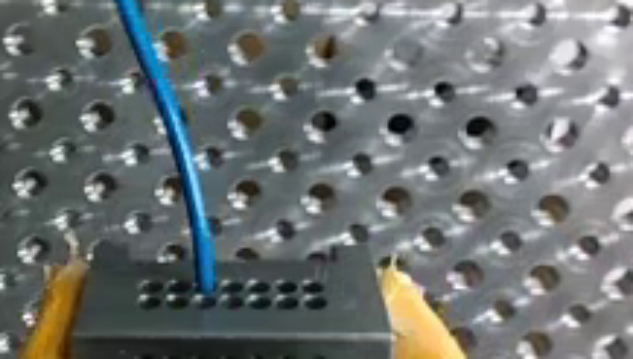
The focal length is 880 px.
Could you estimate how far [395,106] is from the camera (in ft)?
0.76

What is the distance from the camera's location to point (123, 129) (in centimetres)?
23.2

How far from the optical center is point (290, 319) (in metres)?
0.12

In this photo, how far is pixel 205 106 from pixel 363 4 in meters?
0.05

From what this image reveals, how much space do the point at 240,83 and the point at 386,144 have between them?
0.04m

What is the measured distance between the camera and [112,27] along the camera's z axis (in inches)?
8.82

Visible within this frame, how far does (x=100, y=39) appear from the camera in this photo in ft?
0.74

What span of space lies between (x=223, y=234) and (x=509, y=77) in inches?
3.37

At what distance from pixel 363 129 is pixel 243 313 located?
0.12 m

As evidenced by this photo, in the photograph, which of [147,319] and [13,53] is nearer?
[147,319]

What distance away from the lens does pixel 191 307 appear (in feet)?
0.40

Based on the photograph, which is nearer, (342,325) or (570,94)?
(342,325)

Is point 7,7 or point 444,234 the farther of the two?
point 444,234

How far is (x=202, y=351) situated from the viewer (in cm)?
11.8

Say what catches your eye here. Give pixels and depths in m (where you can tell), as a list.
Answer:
- grey connector (234, 305): 0.125 m
- blue cable (144, 45)

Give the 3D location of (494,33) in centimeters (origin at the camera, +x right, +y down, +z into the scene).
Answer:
(4.4, -3.6, 22.5)

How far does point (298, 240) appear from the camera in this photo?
0.796 feet

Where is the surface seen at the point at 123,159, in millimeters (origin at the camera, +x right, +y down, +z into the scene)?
(-52, -6, 235)
